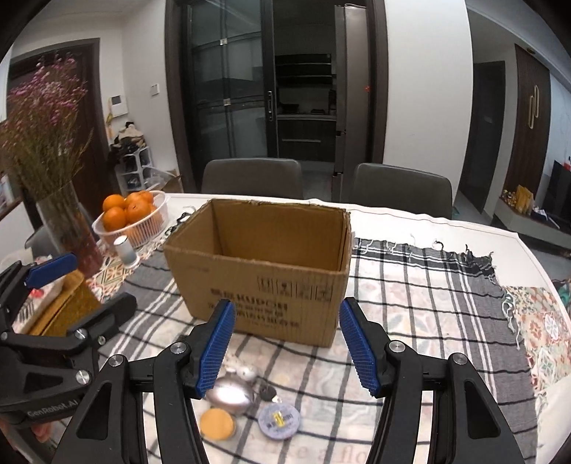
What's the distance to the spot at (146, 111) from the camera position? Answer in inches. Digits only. 58
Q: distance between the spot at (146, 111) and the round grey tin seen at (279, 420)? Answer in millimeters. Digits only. 2132
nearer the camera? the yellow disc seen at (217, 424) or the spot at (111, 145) yellow disc seen at (217, 424)
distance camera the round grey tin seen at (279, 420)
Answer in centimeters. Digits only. 19
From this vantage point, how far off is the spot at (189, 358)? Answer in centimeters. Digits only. 7
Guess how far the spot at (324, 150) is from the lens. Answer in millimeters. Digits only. 3229
